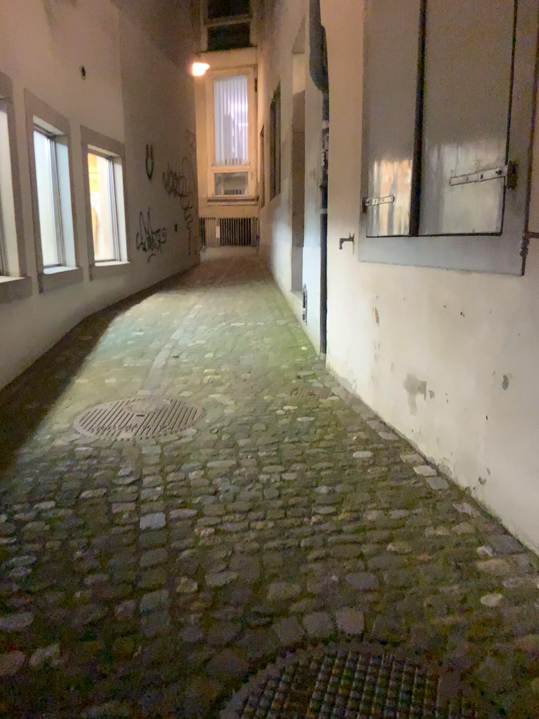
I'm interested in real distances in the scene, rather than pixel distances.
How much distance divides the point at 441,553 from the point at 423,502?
0.33m

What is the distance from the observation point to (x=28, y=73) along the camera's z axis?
4.62 m

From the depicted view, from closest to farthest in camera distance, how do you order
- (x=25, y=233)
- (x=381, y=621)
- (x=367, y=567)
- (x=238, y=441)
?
(x=381, y=621)
(x=367, y=567)
(x=238, y=441)
(x=25, y=233)

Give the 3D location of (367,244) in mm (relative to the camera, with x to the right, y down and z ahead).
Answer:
(537, -579, 3217)

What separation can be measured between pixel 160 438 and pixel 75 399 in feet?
2.78

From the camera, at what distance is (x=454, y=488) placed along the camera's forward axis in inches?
94.7

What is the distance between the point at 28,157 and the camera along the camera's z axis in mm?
4133

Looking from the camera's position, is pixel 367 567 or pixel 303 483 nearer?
pixel 367 567

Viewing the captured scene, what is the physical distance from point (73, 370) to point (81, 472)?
1.60 m

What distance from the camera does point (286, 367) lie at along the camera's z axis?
4.13 m

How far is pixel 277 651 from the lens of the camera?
161 cm

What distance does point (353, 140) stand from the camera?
337cm

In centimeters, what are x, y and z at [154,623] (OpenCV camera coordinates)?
(-33, 79, 172)

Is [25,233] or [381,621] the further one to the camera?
[25,233]

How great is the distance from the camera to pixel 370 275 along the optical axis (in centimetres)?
326

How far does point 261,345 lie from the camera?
15.4 ft

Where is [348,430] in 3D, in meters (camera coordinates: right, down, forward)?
(0.41, 0.40, 3.07)

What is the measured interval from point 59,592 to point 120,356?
272 cm

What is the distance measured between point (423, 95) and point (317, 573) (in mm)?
1933

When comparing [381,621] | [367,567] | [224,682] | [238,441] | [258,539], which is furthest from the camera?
[238,441]

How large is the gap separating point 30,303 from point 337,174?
2.30 meters

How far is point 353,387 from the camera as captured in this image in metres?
3.63

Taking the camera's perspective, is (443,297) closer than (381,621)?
No
